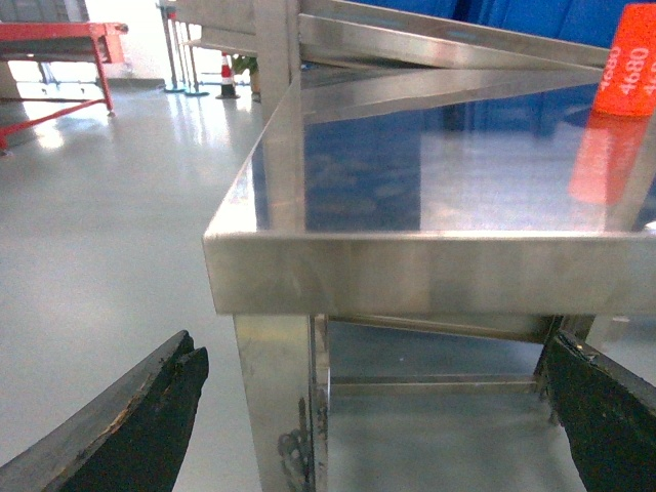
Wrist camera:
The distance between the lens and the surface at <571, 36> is 70.5 cm.
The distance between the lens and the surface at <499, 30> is 67.0 cm.
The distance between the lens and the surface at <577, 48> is 68.1 cm.
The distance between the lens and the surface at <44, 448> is 6.3 cm.
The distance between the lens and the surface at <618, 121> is 34.0 cm.
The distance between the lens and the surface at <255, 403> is 23.3 cm.
